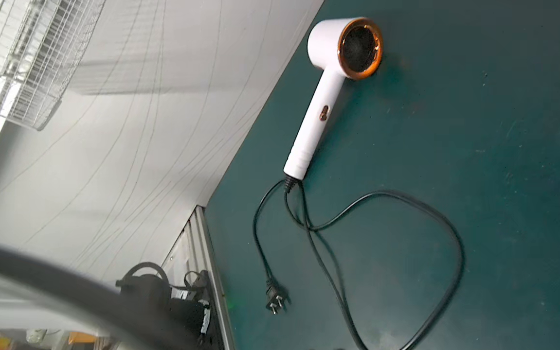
Operator: Could you work out the distance between the spot at (x=491, y=69) and the white hair dryer at (x=340, y=52)?
Robot: 194 mm
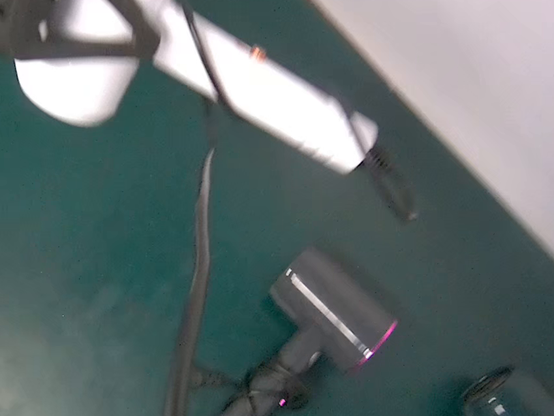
Operator: Could you work out the distance between the spot at (x=419, y=126) and the spot at (x=314, y=105)?
Robot: 426 mm
